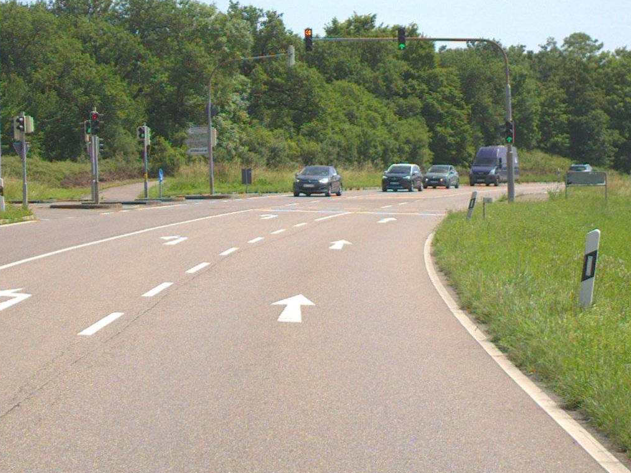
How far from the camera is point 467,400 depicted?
571 inches

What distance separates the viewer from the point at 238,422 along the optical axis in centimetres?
1299

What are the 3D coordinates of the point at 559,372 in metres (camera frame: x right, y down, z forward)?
(1.80, 0.99, 15.70)

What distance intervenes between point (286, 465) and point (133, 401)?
3058 millimetres

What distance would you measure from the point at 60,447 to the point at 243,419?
70.5 inches

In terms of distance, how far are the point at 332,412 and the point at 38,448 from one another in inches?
101

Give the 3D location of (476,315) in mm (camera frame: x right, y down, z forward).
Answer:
(1743, 854, 23066)

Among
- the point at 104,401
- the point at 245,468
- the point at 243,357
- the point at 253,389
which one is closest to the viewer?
the point at 245,468

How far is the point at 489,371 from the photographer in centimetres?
1685

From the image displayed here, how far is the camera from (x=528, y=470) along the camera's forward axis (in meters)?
11.1

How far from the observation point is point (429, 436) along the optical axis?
12384 mm

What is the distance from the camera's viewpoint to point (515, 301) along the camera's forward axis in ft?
71.9

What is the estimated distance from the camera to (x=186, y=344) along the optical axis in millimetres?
18902

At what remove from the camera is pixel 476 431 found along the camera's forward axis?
12805 mm

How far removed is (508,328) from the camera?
2008 cm

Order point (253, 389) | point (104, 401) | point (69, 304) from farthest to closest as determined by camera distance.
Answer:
point (69, 304) > point (253, 389) > point (104, 401)

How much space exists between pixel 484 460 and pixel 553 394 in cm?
367

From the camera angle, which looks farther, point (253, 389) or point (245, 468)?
point (253, 389)

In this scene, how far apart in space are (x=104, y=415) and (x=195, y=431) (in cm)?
90

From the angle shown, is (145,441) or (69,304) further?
(69,304)

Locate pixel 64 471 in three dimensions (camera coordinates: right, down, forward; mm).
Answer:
(-1275, 1185, 10740)

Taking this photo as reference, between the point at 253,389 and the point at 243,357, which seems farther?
the point at 243,357

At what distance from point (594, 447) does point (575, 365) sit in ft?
11.1
